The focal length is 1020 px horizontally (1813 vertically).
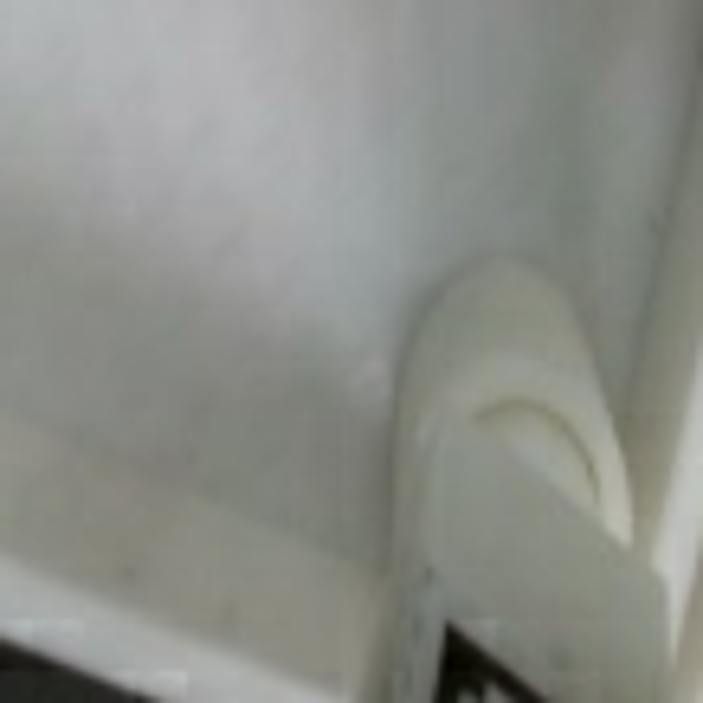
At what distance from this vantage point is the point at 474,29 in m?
0.151

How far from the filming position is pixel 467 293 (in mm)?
155

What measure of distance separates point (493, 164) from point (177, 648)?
61 mm

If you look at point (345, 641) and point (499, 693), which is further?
point (345, 641)

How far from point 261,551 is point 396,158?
0.138ft

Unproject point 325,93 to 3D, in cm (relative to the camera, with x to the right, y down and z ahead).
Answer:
(-0.4, -2.2, 15.4)

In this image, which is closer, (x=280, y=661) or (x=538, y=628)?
(x=538, y=628)

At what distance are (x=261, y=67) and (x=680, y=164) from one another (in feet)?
0.210

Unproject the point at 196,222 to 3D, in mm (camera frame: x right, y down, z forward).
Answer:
(-23, -11, 159)

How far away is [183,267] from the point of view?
6.33 inches

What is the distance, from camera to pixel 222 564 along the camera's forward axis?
0.536 feet

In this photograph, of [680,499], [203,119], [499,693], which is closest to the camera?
[499,693]

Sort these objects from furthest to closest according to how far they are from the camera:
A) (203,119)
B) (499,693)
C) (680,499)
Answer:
(203,119)
(680,499)
(499,693)

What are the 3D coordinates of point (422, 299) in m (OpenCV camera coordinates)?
(0.011, -0.005, 0.160)

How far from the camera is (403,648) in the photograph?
10.4 cm

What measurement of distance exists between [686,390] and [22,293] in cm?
9.9

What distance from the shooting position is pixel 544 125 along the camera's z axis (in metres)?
0.153

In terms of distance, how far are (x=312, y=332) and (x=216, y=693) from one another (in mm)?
34

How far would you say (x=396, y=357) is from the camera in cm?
16.1

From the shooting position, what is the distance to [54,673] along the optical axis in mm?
178

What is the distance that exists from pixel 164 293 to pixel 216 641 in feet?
0.103

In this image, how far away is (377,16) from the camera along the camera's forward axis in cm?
15.2

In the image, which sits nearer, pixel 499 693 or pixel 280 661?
pixel 499 693
